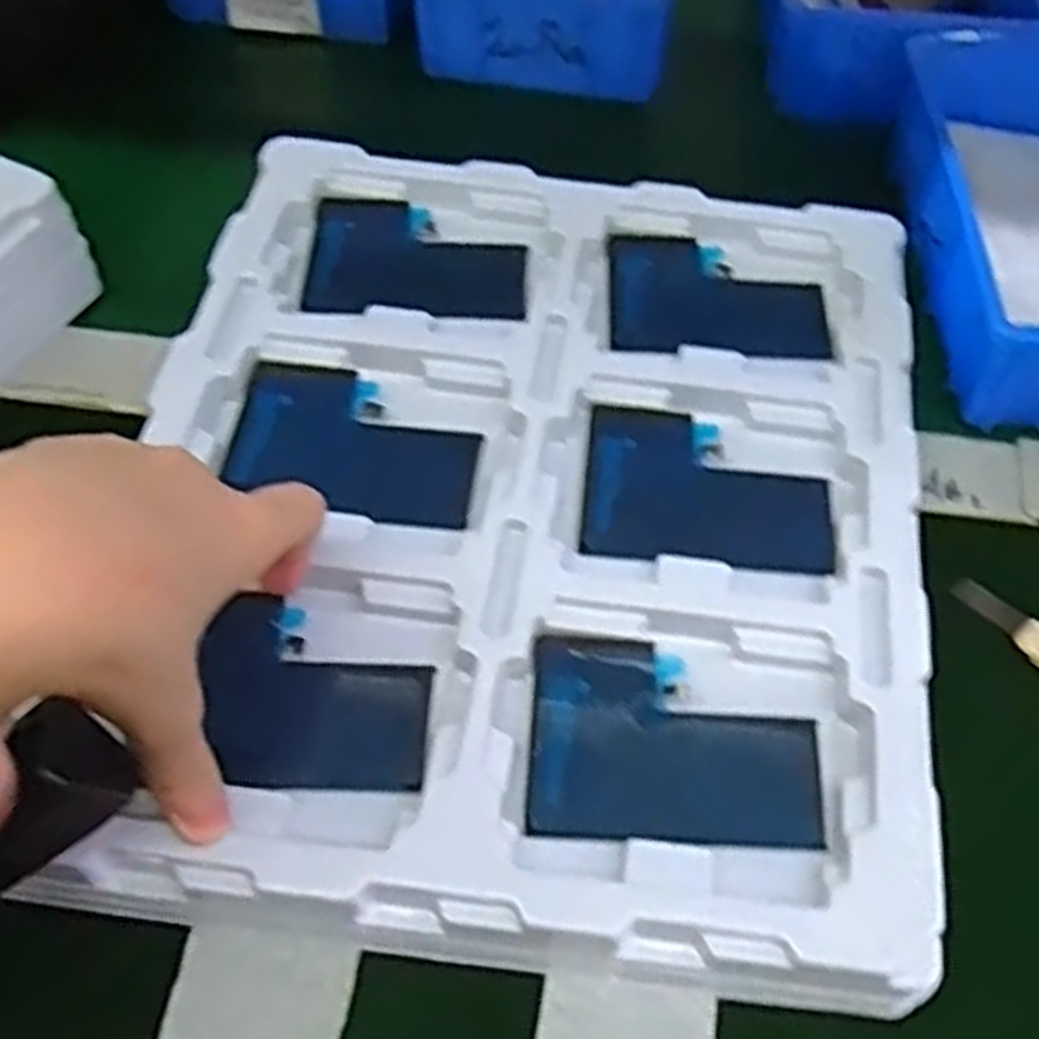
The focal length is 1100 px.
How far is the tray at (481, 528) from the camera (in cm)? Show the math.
Edges: (46, 867), (941, 985)
Physical span ~ 33.4 cm
Span in pixels = sqrt((941 - 46)**2 + (985 - 867)**2) = 903 px
Depth = focal length * physical span / span in pixels = 1100 * 33.4 / 903 = 40.7 cm
